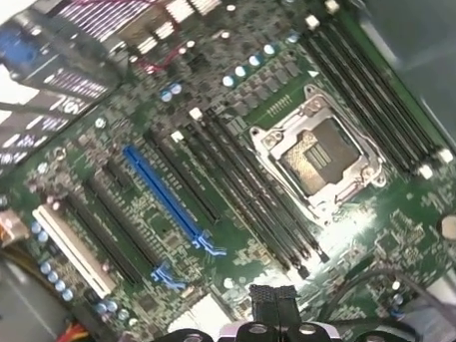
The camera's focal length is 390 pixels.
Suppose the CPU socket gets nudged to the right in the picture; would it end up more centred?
no

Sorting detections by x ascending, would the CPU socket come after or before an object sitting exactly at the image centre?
after

